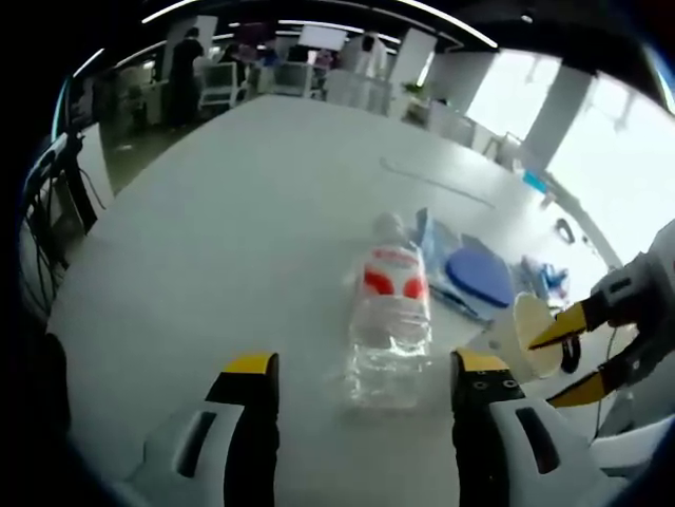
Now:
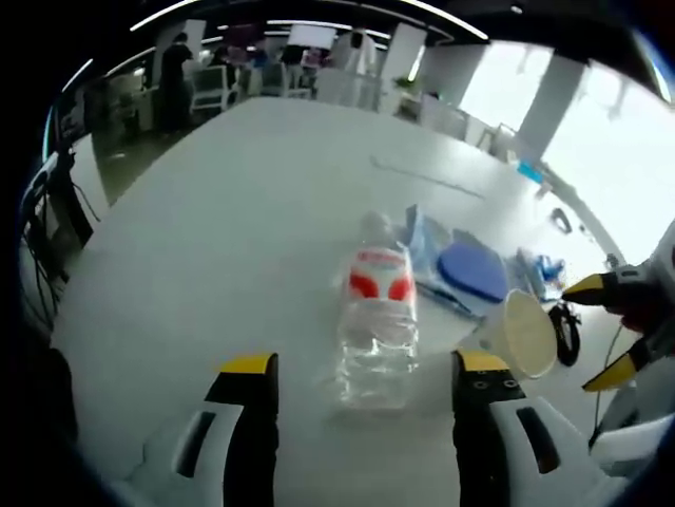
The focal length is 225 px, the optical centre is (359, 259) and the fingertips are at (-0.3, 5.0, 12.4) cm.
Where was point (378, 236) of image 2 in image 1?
[391, 235]
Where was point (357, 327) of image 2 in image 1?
[369, 325]
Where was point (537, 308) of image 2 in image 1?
[545, 312]
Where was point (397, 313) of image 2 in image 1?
[411, 311]
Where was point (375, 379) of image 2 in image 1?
[386, 378]
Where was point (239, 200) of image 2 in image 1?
[249, 195]
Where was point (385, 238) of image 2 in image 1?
[398, 237]
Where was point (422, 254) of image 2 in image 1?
[431, 256]
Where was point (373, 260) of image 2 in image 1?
[387, 258]
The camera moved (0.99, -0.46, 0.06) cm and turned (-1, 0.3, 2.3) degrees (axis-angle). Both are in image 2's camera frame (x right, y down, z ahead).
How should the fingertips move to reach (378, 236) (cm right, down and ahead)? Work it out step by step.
In image 1: (391, 235)
Lens distortion: small
With the camera's turn undone = (391, 235) rotated by (1, -0.3, -2.3) degrees = (389, 230)
Shift in x = 389 - 378 = 11 px
Pixels from centre = 389 - 359 = 30 px
Depth = (focal length · move right - pixels from centre · move ahead) / shift = (225 · 0.99 - 30 · 0.06) / 11 = (222.75 - 1.8) / 11 = 220.95 / 11 = 20.1 cm
Right of the camera = (x - centre x) · depth / focal length = (378 - 359) · 20.1 / 225 = 1.7 cm
Down from the camera = (y - centre y) · depth / focal length = (236 - 259) · 20.1 / 225 = -2.1 cm
Offset = (right, down, depth) - fingertips = (1.7, -2.1, 20.1) - (-0.3, 5.0, 12.4) = (2.0, -7.1, 7.7) cm
Between the fingers? no
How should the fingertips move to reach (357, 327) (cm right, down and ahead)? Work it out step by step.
In image 1: (369, 325)
Lens distortion: too large to triangulate
Estimated depth ≈ 13.2 cm
Right of the camera = (x - centre x) · depth / focal length = (357 - 359) · 13.2 / 225 = -0.1 cm
Down from the camera = (y - centre y) · depth / focal length = (327 - 259) · 13.2 / 225 = 4.0 cm
Offset = (right, down, depth) - fingertips = (-0.1, 4.0, 13.2) - (-0.3, 5.0, 12.4) = (0.2, -1.0, 0.8) cm
Between the fingers? maybe
